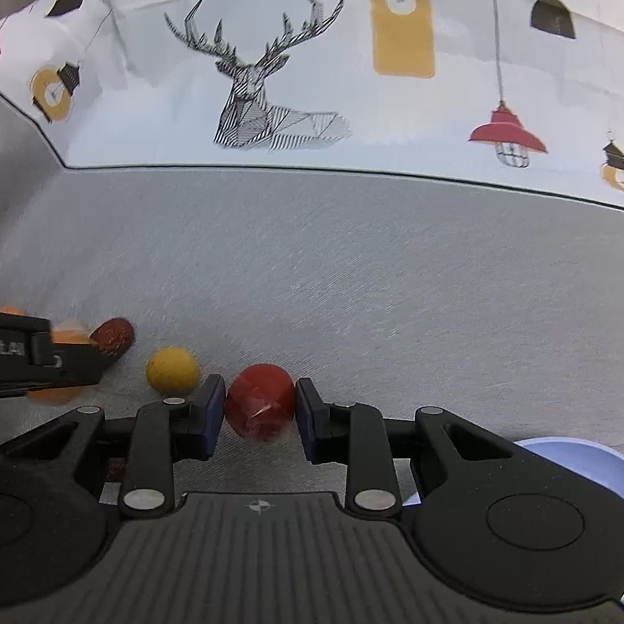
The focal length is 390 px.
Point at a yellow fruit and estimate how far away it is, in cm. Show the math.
Position in the image: (172, 372)
Edges: (145, 371), (199, 371)
Apparent size = 199 − 145 = 54 px
Physical size ≈ 2.9 cm
Depth = focal length × physical size ÷ apparent size = 390 × 2.9 ÷ 54 = 20.9 cm
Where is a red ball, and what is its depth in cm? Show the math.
Position in the image: (259, 405)
Edges: (234, 430), (287, 374)
Apparent size = √((287 − 234)² + (430 − 374)²) = 77 px
Physical size ≈ 2.8 cm
Depth = focal length × physical size ÷ apparent size = 390 × 2.8 ÷ 77 = 14.2 cm
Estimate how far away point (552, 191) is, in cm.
25.5
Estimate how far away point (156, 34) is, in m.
0.361
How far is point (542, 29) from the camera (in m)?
0.247
